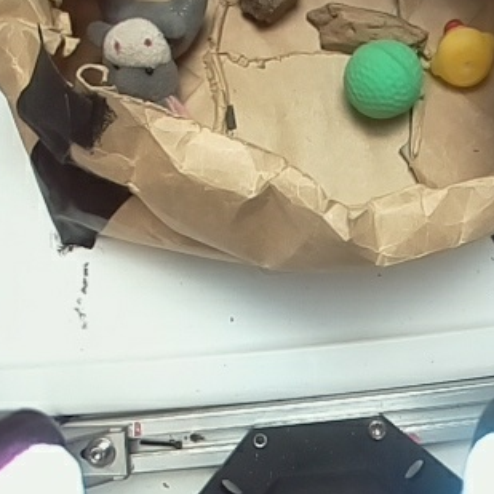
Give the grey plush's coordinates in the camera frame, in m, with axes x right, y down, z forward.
(-0.054, -0.109, 0.258)

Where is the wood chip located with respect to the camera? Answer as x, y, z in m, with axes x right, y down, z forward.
(0.059, -0.125, 0.283)

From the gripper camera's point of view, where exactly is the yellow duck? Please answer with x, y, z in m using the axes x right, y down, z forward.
(0.109, -0.106, 0.271)

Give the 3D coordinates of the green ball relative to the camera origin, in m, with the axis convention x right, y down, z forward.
(0.066, -0.089, 0.266)

